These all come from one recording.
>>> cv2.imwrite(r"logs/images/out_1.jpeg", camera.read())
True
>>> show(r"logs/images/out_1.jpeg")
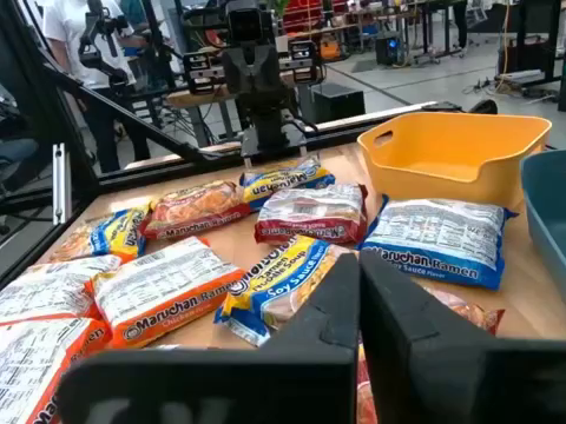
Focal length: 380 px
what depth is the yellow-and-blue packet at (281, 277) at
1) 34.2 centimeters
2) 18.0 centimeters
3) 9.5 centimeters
1)

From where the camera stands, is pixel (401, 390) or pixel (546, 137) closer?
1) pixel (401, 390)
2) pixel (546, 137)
1)

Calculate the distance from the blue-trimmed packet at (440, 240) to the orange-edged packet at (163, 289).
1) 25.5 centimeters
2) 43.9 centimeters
1)

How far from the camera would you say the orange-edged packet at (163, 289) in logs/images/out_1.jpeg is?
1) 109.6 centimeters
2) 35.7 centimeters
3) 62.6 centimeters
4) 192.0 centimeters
2)

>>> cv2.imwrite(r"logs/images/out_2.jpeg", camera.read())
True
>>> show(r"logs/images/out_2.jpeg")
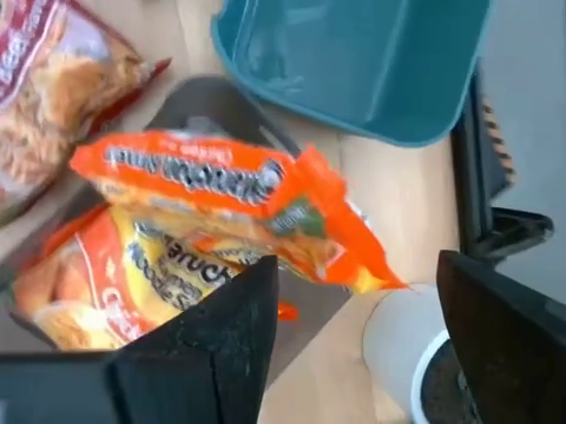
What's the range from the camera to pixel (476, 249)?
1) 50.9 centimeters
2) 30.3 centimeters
2)

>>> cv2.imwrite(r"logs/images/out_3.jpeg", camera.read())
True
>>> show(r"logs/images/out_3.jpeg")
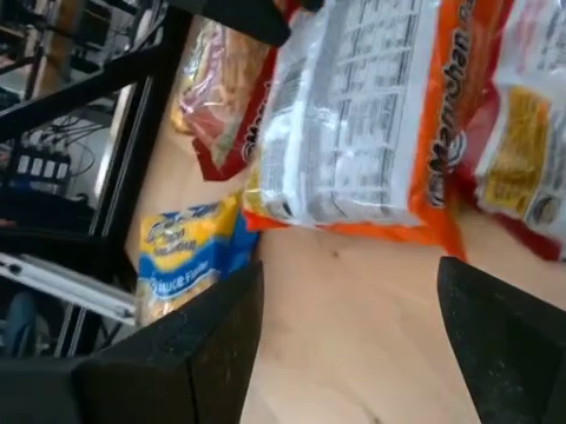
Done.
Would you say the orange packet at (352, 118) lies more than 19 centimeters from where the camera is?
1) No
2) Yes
1)

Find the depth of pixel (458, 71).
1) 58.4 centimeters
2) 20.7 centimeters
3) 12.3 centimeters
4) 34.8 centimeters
3)

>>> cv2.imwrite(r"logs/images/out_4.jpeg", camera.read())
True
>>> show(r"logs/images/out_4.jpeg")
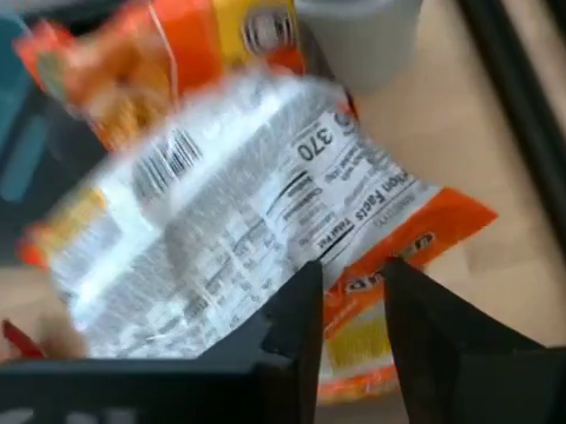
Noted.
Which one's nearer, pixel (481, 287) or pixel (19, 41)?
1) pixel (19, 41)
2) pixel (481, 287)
2)

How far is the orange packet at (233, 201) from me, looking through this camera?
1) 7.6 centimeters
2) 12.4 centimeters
2)

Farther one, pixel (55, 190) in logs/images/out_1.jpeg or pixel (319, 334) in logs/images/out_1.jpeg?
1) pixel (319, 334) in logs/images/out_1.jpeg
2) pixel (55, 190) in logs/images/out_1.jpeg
2)

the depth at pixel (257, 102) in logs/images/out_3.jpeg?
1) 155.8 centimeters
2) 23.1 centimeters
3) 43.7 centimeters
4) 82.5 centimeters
2)

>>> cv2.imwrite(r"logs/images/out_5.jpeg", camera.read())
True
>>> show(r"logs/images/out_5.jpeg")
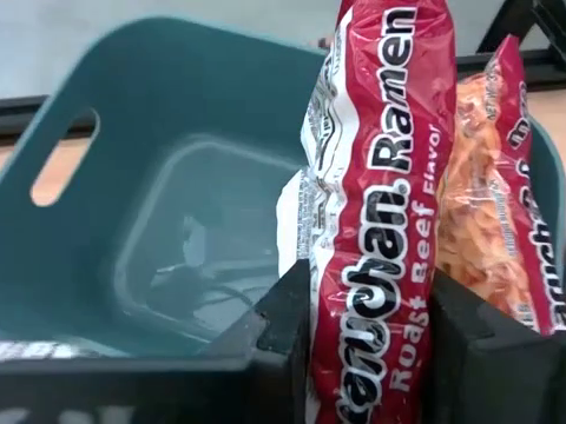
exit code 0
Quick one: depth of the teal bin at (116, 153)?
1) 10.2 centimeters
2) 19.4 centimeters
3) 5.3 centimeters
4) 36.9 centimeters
2)

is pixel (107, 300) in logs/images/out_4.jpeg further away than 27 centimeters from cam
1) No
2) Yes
1)

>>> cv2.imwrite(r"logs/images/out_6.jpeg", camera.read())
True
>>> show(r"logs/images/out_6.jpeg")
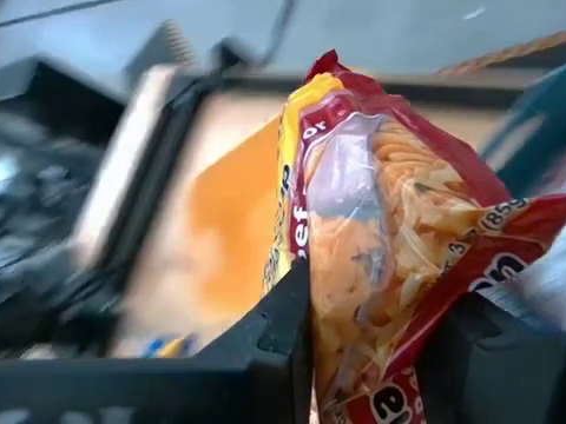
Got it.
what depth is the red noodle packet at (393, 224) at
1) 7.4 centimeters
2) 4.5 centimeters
1)

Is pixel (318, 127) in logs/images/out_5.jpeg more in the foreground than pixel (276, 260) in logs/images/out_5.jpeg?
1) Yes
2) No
1)

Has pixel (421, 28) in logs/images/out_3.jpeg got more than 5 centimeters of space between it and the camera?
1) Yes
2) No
1)

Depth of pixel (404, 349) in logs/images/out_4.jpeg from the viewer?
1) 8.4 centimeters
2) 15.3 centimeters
1)

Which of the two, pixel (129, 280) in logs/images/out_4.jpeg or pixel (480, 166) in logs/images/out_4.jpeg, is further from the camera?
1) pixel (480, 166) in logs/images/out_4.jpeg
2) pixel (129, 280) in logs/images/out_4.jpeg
1)

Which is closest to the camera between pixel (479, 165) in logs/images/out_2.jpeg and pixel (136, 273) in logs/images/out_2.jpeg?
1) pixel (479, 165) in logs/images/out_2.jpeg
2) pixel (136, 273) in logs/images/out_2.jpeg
2)

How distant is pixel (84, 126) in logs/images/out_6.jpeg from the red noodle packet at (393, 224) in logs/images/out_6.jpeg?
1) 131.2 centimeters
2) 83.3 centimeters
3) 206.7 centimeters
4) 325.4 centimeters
3)

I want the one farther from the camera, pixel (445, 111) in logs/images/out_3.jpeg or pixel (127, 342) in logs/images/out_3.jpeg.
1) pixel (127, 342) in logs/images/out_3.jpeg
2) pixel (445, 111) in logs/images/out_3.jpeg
2)

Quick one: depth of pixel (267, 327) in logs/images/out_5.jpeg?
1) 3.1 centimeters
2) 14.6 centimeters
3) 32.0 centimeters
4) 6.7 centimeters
4)

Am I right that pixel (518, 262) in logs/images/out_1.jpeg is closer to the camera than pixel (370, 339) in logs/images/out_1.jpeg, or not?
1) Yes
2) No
2)

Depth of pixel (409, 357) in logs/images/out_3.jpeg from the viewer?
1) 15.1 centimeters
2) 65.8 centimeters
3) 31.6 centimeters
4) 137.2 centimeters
1)

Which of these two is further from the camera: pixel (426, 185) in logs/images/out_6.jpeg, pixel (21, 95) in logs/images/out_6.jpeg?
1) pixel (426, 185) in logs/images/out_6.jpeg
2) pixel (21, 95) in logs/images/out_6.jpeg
2)

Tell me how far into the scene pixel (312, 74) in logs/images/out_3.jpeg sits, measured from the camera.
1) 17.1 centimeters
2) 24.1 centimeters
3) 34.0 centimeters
1)

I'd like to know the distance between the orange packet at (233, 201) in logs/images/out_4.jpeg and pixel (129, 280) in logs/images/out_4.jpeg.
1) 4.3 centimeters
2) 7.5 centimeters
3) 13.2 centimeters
1)

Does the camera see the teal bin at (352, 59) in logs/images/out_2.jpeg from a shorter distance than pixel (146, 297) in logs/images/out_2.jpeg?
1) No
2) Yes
1)

